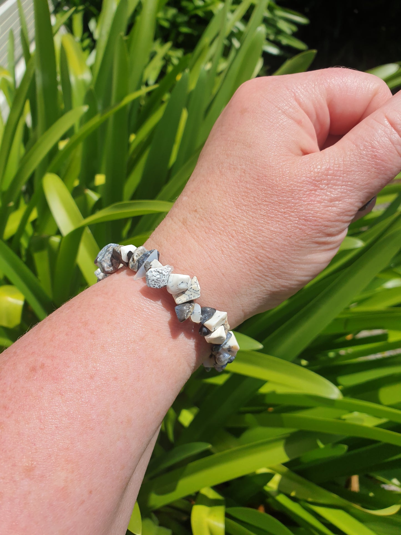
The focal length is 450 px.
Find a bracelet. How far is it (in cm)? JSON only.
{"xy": [179, 293], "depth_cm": 17.5}
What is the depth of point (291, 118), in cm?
19.4
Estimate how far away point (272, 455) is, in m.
0.22
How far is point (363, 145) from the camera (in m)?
0.18
